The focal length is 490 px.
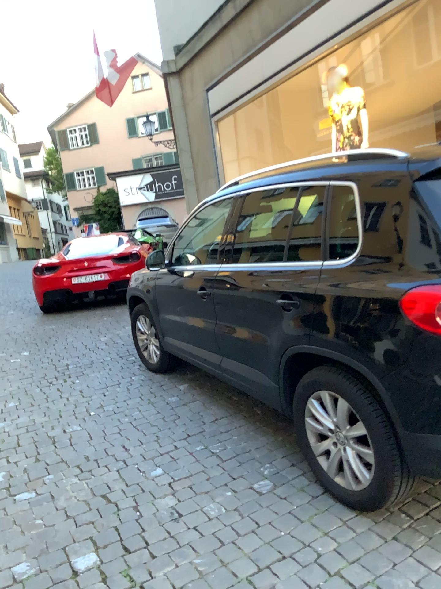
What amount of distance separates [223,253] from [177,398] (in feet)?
4.65

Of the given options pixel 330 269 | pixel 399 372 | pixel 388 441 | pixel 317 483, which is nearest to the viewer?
pixel 399 372

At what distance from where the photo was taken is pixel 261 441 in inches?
119

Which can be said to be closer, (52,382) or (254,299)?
(254,299)

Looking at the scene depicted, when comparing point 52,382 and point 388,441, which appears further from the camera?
point 52,382

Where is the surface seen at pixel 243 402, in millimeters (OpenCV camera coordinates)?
(181, 863, 3674)

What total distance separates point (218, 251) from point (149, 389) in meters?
1.62

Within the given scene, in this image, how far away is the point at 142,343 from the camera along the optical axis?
4.52 meters

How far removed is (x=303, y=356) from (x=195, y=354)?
1.15 metres

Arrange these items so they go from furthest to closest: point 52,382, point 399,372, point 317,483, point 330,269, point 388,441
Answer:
point 52,382 > point 317,483 > point 330,269 > point 388,441 > point 399,372

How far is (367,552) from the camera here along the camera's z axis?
2010 mm

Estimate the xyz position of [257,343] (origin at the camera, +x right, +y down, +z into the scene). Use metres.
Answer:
(0.21, 0.31, 2.74)

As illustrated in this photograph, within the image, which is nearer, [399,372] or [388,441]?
[399,372]

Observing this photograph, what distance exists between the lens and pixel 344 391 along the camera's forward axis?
2.14m

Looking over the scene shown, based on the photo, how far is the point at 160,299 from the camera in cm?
389

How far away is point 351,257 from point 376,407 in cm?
65

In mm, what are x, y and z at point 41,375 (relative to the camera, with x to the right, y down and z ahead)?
(-1753, 855, 4793)

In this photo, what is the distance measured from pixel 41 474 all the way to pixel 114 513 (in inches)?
27.7

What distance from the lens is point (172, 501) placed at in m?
2.48

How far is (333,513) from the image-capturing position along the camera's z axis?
2.28 m

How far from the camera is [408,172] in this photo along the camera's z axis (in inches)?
81.8

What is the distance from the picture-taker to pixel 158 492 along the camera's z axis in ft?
8.44

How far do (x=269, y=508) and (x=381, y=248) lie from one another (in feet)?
4.42
